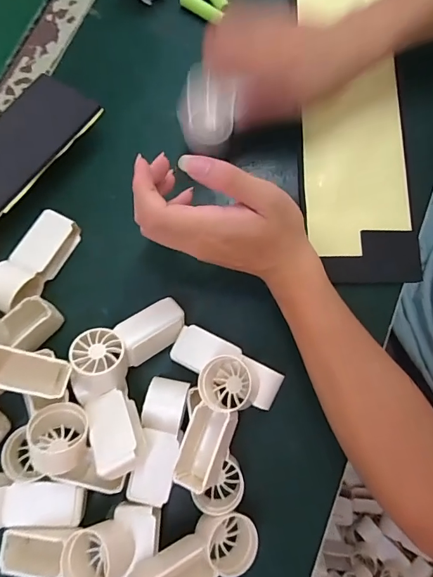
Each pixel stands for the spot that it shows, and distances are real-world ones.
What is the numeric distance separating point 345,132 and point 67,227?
0.280 m

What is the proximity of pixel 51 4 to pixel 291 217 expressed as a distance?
0.360 meters

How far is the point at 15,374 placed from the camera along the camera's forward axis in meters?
0.335

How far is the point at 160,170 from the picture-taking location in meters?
0.307

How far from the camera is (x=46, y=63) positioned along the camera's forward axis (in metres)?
0.421

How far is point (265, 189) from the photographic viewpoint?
29.0 centimetres

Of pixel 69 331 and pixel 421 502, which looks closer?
pixel 421 502

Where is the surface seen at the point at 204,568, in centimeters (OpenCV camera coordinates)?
(-0.8, 20.7, 32.9)

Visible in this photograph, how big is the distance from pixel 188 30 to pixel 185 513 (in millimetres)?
451

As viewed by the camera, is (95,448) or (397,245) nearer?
(95,448)

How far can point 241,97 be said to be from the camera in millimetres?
347

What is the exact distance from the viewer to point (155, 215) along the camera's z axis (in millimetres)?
274

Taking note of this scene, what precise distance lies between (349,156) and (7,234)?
12.95 inches

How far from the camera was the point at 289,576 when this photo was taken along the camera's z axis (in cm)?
37.5

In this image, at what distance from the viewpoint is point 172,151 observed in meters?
0.414

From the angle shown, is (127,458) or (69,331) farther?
(69,331)

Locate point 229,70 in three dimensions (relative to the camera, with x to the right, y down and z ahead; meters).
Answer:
(0.011, -0.179, 0.332)

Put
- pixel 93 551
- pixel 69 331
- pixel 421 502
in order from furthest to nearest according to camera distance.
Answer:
pixel 69 331 → pixel 93 551 → pixel 421 502

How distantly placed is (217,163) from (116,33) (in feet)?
0.815

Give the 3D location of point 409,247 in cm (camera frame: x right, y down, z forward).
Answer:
(18.1, -3.8, 38.2)

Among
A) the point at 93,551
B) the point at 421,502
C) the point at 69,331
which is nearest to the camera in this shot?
the point at 421,502

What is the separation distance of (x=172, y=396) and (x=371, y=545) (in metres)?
0.571

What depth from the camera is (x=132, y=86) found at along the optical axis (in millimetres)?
409
